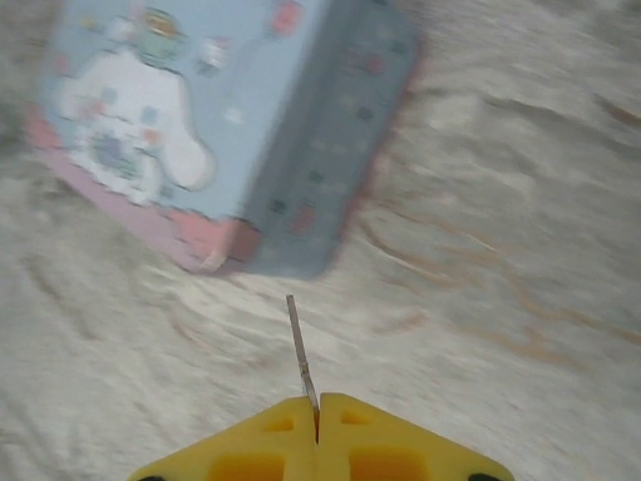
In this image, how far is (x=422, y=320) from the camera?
0.20 meters

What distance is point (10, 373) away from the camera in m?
0.38

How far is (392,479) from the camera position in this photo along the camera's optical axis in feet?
0.24

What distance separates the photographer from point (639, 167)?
6.59 inches

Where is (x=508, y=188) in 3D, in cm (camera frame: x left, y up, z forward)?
(-7.3, 2.0, 19.1)

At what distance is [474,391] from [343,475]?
0.14 metres

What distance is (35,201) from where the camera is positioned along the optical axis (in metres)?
0.40

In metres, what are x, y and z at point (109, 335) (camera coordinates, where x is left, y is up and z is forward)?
(0.138, -0.062, 0.317)

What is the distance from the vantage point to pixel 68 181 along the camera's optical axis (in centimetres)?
23.0

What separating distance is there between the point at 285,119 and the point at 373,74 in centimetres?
5.2

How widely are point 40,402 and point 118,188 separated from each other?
237 mm

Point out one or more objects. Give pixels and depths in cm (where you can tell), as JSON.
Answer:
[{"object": "key", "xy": [301, 348]}, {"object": "tin box", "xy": [221, 98], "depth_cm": 17.7}]

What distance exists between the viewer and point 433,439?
7.3 centimetres

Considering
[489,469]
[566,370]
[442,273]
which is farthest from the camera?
[442,273]

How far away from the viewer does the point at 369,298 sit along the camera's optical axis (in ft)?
0.71

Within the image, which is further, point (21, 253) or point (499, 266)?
point (21, 253)

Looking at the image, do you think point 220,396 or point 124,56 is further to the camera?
point 220,396

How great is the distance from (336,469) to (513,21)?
19.3cm
